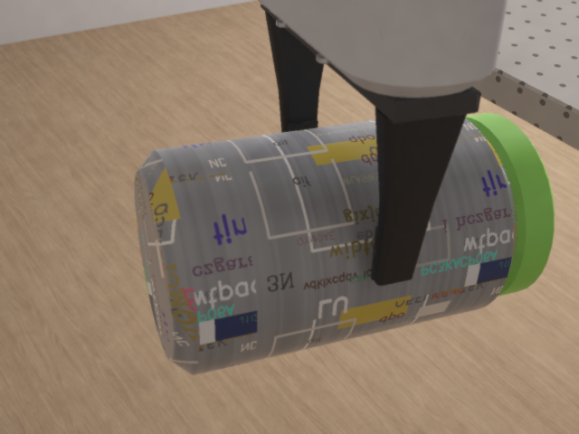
<question>From where this photo was taken, how far away is the jar near <307, 239>?
[A] 21 cm [B] 44 cm</question>
<answer>[A]</answer>
<question>Depth check: which is nearer the camera, the point at <241, 428> or the point at <131, 67>?
[A] the point at <131, 67> [B] the point at <241, 428></question>
<answer>[B]</answer>
<question>Which is at less depth: the point at <206, 128> or the point at <256, 264>?
[A] the point at <206, 128> [B] the point at <256, 264></question>
<answer>[B]</answer>
<question>is the point at <200, 308> more distant from the lens than the point at <69, 157>
[A] Yes [B] No</question>
<answer>[B]</answer>
<question>how far is the point at <241, 428> from the jar near <307, 239> in real life
[A] 123 cm [B] 223 cm</question>
<answer>[A]</answer>
<question>what is distance of the point at <270, 122> to the camera
[A] 110 cm [B] 79 cm [C] 216 cm [D] 154 cm</question>
<answer>[C]</answer>
